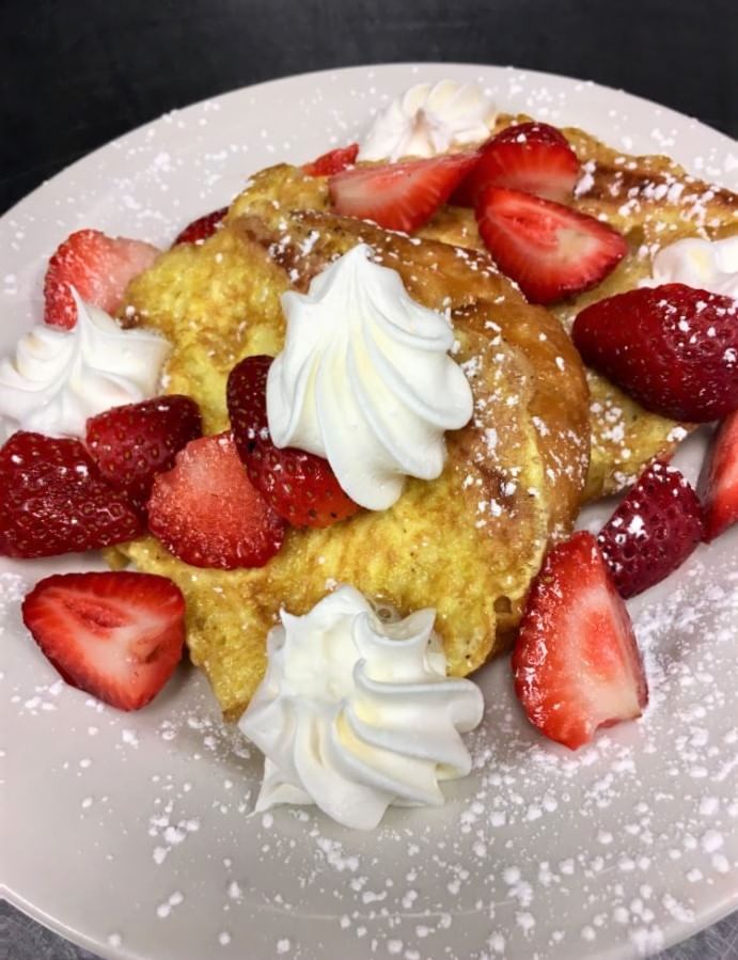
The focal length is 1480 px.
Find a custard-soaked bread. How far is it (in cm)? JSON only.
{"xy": [433, 521], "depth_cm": 30.0}
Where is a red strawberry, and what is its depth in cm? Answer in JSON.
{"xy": [577, 648], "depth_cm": 28.4}
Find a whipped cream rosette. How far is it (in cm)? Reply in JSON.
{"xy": [365, 380], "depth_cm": 28.9}
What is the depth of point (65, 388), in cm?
32.8
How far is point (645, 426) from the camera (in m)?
0.324
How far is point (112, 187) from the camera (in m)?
0.401
